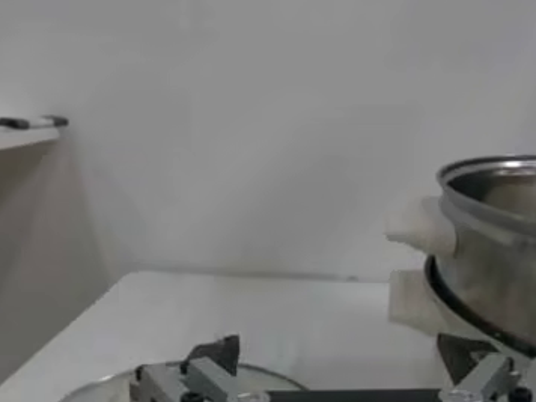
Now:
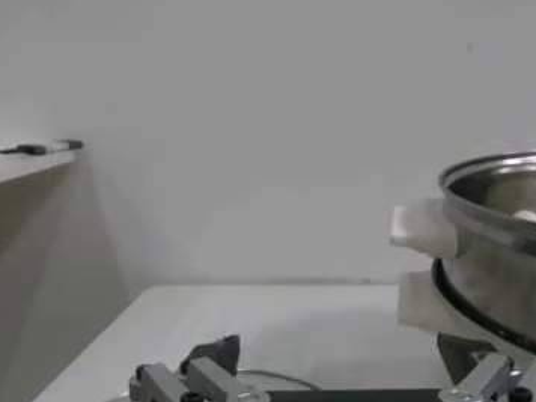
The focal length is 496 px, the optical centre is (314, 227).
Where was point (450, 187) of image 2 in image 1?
[450, 184]
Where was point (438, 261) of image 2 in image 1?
[432, 259]
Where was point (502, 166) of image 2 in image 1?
[500, 168]
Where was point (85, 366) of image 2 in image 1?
[58, 349]
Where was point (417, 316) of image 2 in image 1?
[409, 315]
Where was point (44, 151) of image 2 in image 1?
[27, 125]
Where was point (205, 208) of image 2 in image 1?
[192, 194]
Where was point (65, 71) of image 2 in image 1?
[55, 44]
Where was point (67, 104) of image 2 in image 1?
[54, 79]
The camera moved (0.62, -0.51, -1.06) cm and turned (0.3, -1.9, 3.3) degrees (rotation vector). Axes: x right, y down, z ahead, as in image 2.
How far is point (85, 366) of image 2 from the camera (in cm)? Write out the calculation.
Match in image 1: (58, 349)
Lens distortion: small
Corrected for the turn = (58, 349) rotated by (-0.3, 1.9, -3.3) degrees = (86, 364)
Disparity in y = 364 - 366 = -2 px, too small to triangulate
Depth ~ 54.8 cm
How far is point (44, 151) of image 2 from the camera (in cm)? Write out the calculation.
Match in image 1: (27, 125)
Lens distortion: small
Corrected for the turn = (27, 125) rotated by (-0.3, 1.9, -3.3) degrees = (44, 145)
Disparity in y = 145 - 151 = -6 px, too small to triangulate
Depth ~ 67.0 cm
